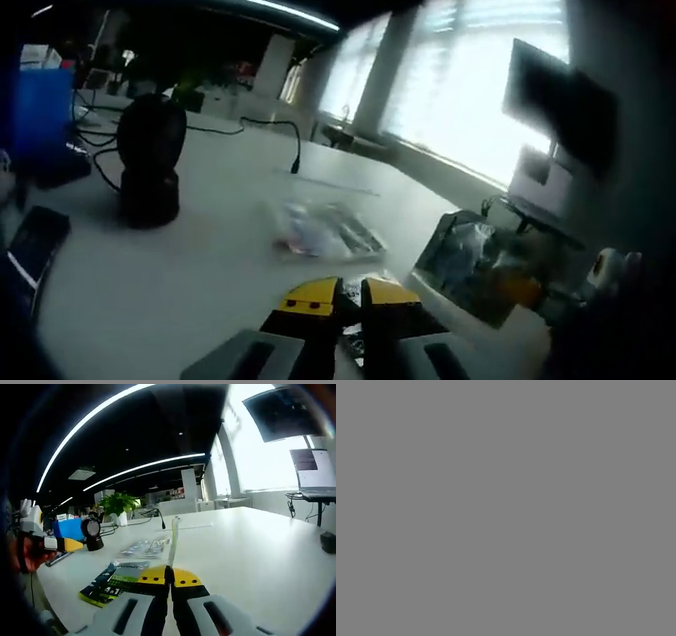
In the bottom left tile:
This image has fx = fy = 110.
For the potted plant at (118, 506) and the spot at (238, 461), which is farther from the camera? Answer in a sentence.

In this photo, of the potted plant at (118, 506) and the spot at (238, 461), the more distant one is the spot at (238, 461).

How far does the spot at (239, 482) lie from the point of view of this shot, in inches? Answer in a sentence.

The camera is separated from the spot at (239, 482) by 73.3 inches.

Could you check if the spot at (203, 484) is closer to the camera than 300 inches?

yep

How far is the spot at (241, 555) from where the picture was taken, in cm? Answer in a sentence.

The spot at (241, 555) lies at roughly 21.3 centimetres from the camera.

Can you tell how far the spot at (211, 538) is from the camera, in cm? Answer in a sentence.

The spot at (211, 538) appears at a camera distance of 35.6 centimetres.

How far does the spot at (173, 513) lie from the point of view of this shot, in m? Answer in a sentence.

The spot at (173, 513) appears at a camera distance of 1.232 metres.

